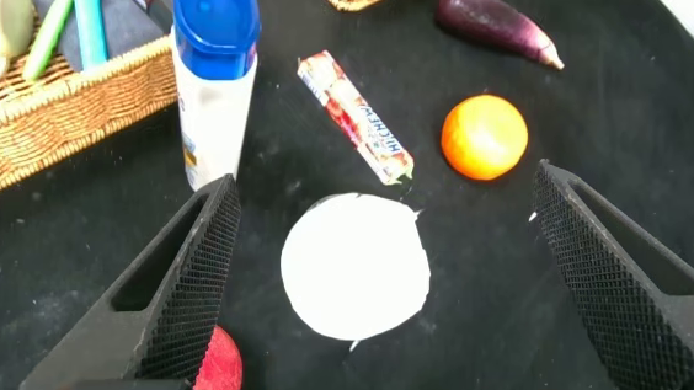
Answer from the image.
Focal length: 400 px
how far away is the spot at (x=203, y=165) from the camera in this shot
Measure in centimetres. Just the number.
24.0

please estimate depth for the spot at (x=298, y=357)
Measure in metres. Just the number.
0.271

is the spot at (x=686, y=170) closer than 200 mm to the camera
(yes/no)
no

